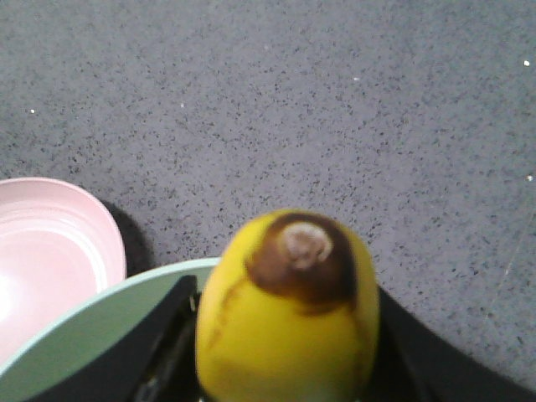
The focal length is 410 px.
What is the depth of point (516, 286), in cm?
23.6
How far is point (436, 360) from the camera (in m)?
0.070
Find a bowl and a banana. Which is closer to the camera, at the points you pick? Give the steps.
Bowl: at (62, 250), depth ≈ 28.3 cm
Banana: at (289, 316), depth ≈ 6.8 cm
Compare the depths: 6.8 < 28.3
Answer: banana
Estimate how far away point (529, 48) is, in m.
0.341
